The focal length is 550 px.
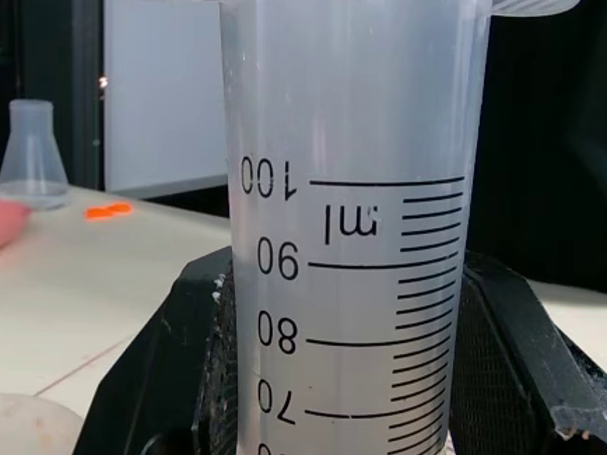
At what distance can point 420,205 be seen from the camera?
6.9 cm

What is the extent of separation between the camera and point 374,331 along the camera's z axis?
72mm

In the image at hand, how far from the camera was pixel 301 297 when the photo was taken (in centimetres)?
7.2

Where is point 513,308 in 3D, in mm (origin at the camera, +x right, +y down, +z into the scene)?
(28, 11, 74)

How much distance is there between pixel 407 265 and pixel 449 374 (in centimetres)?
2.1

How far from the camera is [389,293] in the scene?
71 millimetres

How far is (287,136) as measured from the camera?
2.69 inches

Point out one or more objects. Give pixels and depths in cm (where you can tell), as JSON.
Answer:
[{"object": "large clear syringe", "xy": [353, 233]}, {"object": "small flask", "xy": [32, 156], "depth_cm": 70.2}]

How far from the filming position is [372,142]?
6.7 cm

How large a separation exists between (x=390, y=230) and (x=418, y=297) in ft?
0.034

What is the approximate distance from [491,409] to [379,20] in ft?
0.164

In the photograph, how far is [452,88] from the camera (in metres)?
0.070

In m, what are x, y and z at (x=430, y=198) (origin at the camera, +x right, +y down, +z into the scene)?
(0.016, -0.004, 0.070)

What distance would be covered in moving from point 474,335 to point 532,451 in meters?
0.019

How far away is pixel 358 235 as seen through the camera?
6.8 centimetres
